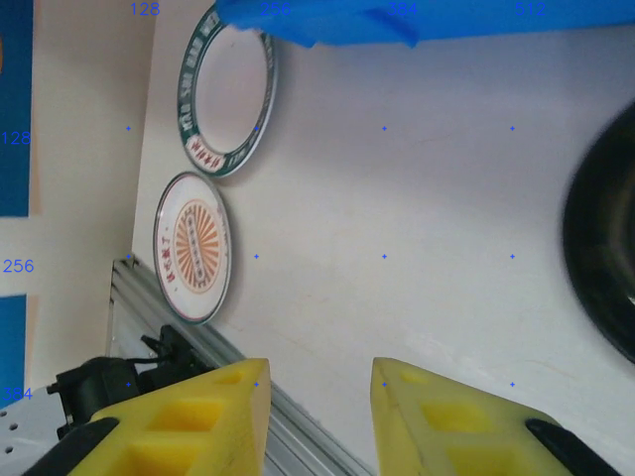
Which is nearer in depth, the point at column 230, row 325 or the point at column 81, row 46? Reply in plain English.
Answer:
Weighing the point at column 230, row 325 against the point at column 81, row 46 for camera distance, the nearer is the point at column 230, row 325.
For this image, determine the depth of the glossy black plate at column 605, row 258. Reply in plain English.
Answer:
The range from the camera to the glossy black plate at column 605, row 258 is 7.3 inches.
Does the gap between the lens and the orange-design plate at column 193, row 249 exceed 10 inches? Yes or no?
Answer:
Yes
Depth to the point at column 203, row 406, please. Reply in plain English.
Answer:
The camera depth at the point at column 203, row 406 is 2.8 inches.
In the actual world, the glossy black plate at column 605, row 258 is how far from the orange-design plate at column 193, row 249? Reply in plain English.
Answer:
The vector from the glossy black plate at column 605, row 258 to the orange-design plate at column 193, row 249 has a length of 15.9 inches.
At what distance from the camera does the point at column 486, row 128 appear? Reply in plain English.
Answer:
The camera depth at the point at column 486, row 128 is 9.2 inches.
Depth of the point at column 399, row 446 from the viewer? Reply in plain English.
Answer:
Measured from the camera, the point at column 399, row 446 is 2.6 inches away.
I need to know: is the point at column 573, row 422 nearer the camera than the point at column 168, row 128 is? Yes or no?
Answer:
Yes
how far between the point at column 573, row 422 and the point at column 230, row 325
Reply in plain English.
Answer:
distance from the point at column 573, row 422 to the point at column 230, row 325 is roughly 12.7 inches
